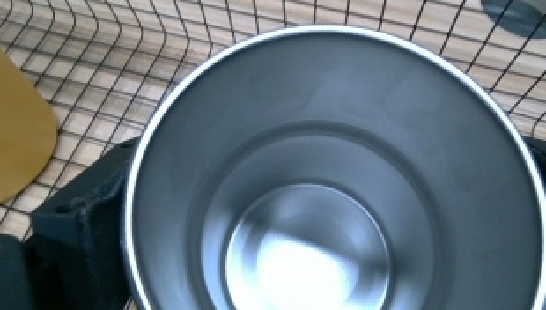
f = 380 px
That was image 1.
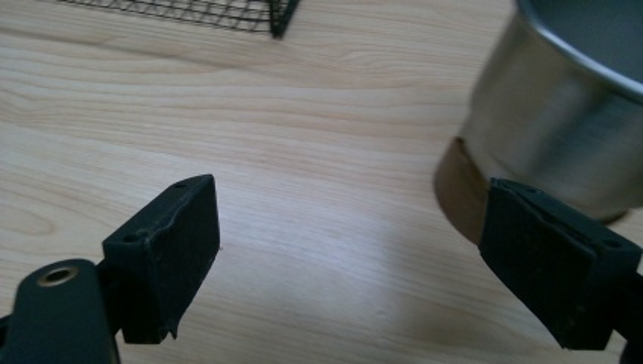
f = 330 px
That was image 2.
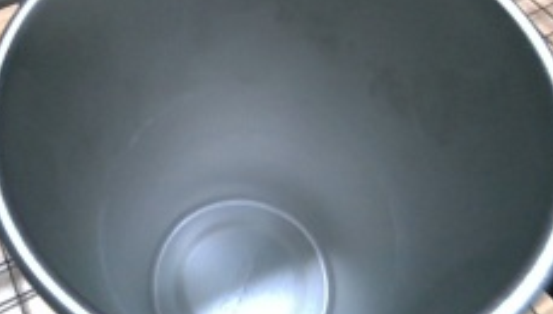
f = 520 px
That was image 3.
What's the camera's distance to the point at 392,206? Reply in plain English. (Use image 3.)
It's 114mm away.
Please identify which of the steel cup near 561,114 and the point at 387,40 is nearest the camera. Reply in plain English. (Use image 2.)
The steel cup near 561,114 is closest.
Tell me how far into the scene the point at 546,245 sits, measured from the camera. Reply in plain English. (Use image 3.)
I'd estimate 68mm.
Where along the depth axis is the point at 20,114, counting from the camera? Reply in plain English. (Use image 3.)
I'd say 73mm.
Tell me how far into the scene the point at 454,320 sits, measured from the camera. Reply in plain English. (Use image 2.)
It's about 123mm away.
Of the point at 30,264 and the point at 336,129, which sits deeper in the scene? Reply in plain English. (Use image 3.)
The point at 336,129 lies farther out.
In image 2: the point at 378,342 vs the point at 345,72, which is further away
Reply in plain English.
That's the point at 345,72.
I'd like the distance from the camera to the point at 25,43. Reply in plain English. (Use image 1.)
206mm, roughly.
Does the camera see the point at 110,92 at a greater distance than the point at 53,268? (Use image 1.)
yes
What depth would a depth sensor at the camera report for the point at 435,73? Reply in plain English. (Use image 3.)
That's 100mm.
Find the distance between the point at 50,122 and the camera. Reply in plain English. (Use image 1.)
Around 171mm.
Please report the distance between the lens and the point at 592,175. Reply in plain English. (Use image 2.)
Maybe 93mm.
